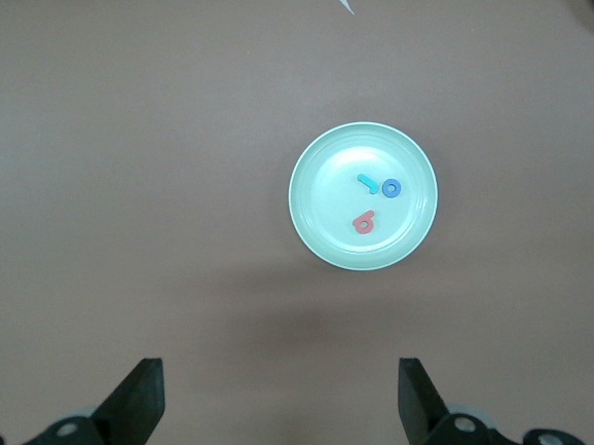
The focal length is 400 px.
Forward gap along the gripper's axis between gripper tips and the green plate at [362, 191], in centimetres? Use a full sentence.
Measured along the approach axis, the fingertips are short of the green plate at [362, 191] by 38.7 cm.
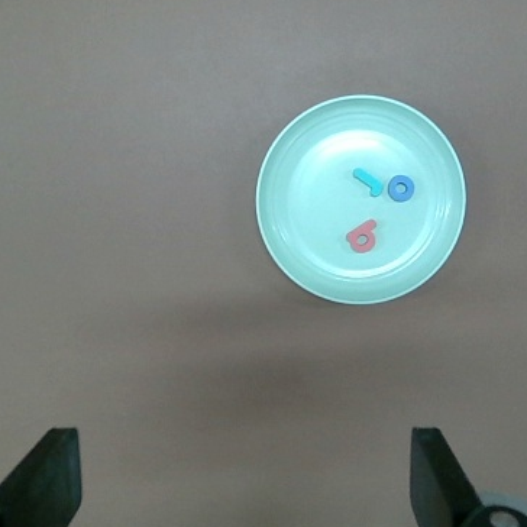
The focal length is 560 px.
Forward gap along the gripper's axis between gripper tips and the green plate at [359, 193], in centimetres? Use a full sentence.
Measured along the approach axis, the fingertips are short of the green plate at [359, 193] by 38.7 cm.
